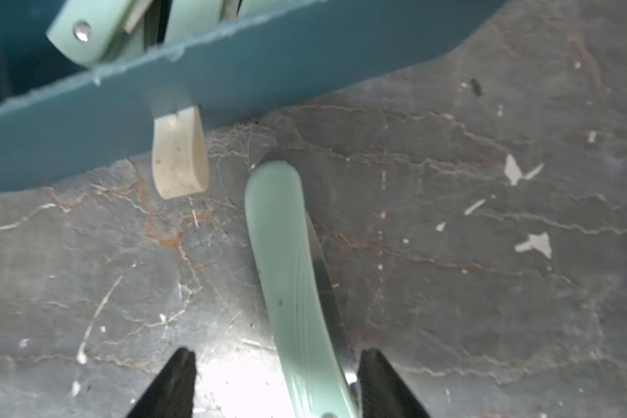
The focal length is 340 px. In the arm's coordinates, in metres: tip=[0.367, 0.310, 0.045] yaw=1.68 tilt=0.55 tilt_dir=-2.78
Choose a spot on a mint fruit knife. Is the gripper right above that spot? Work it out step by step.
Mint fruit knife: at (295, 286)
Going straight down, the gripper lands at: (295, 327)
Gap right in the image ≈ 0.000 m
Gap up in the image ≈ 0.014 m
Image right, in the arm's axes = (cos(yaw), sin(yaw)) = (cos(1.68), sin(1.68)) = (-0.109, 0.994)
Image up, in the arm's axes = (-sin(yaw), cos(yaw)) = (-0.994, -0.109)
Move = gap right × image right + gap up × image up = 0.000 × (-0.109, 0.994) + 0.014 × (-0.994, -0.109) = (-0.014, -0.002) m
New position = tip + move = (0.367, 0.310) + (-0.014, -0.002) = (0.353, 0.308) m
Distance to move = √((-0.014)² + (-0.002)²) = 0.014 m
Lined up (within 0.02 m)? 0.014 < 0.02, so yes
